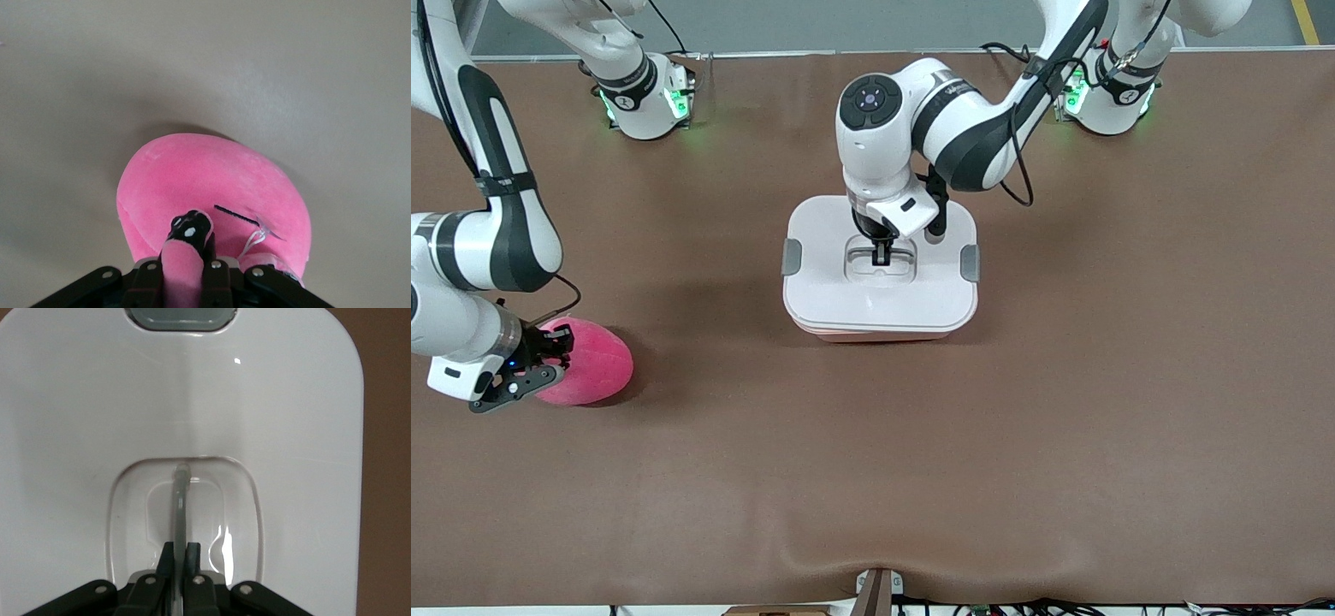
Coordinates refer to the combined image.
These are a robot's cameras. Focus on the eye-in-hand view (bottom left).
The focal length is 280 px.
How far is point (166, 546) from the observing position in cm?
15.5

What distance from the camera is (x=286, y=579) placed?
21.0cm

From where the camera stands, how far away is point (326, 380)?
0.199m

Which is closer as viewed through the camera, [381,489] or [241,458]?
[241,458]

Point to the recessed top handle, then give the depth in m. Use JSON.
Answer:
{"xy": [180, 503], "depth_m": 0.181}

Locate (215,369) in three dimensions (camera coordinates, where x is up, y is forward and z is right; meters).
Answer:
(0.063, 0.193, 0.006)

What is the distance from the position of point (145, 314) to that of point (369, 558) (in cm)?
36.2

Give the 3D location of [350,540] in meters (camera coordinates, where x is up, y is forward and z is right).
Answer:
(-0.059, 0.215, 0.110)

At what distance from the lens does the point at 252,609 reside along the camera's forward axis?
102 millimetres

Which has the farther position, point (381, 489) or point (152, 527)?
point (381, 489)

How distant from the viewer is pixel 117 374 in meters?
0.189

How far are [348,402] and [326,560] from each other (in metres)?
0.117

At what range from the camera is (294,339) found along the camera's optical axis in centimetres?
19.2

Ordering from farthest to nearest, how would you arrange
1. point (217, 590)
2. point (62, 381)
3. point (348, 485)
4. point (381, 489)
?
1. point (381, 489)
2. point (348, 485)
3. point (62, 381)
4. point (217, 590)

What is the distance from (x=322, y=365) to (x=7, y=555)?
25.2 cm

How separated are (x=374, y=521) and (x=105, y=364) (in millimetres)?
345

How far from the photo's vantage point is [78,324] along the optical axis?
0.180 meters

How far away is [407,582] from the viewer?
13.92 inches
